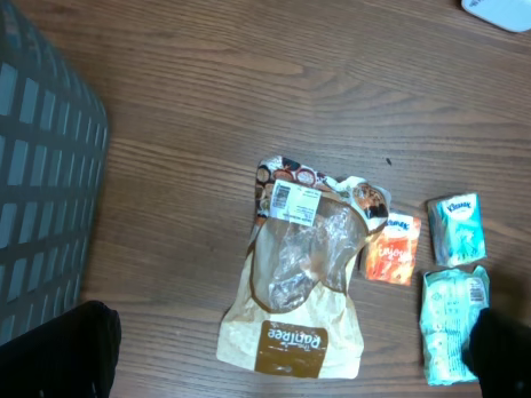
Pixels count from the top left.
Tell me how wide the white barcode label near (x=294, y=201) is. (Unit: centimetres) 4.8 centimetres or so.
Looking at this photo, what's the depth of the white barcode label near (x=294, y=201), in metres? 0.378 metres.
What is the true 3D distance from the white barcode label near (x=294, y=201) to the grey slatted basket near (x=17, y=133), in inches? They're about 9.3 inches apart.
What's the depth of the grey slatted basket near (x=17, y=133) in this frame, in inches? The depth is 8.2 inches.
